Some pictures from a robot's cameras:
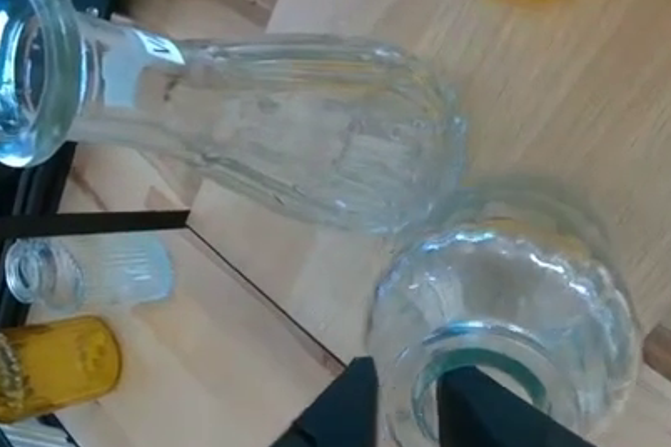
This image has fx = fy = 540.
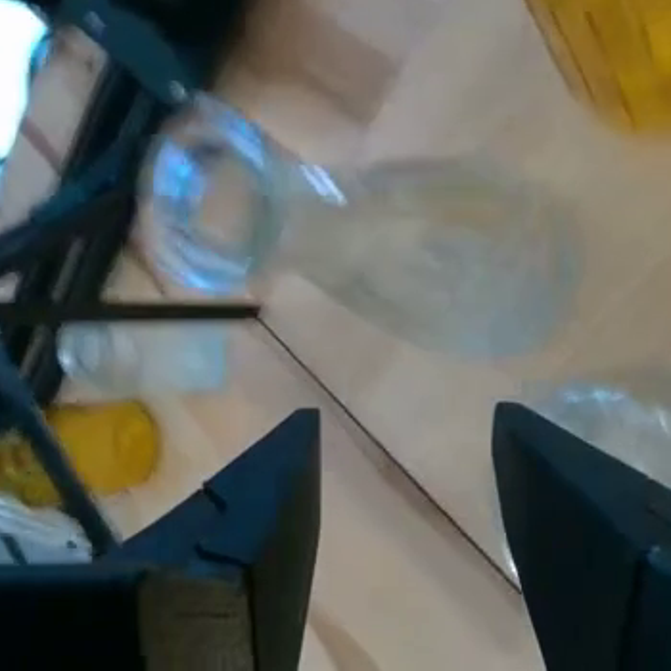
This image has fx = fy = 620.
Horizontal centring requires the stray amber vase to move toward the left.
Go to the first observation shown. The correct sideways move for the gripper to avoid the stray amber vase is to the right.
